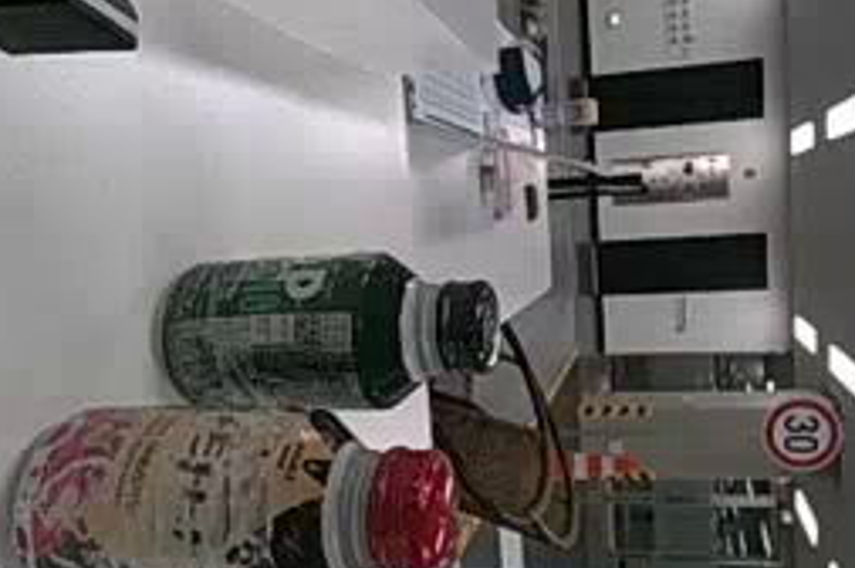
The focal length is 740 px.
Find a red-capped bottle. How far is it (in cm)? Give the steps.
Location: (228, 508)
Endpoints: (15, 513), (454, 513)
Size in pixels = 454 - 15 = 439 px
Real size ≈ 13.2 cm
Distance from the camera = focal length · real size / size in pixels = 740 · 13.2 / 439 = 22.3 cm
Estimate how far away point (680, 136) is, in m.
9.993
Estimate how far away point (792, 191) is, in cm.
969.2
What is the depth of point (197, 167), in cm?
32.8
